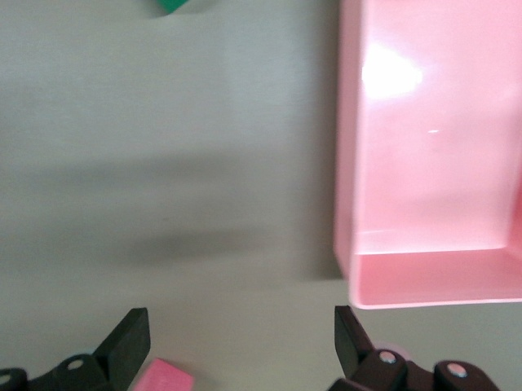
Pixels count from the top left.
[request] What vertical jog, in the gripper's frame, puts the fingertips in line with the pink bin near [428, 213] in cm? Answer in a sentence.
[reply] It's 1.3 centimeters up.
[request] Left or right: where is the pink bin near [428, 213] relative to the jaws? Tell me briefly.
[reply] Right, as far as I can tell.
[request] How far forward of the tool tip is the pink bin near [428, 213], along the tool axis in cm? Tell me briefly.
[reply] About 22.4 centimeters, forward only.
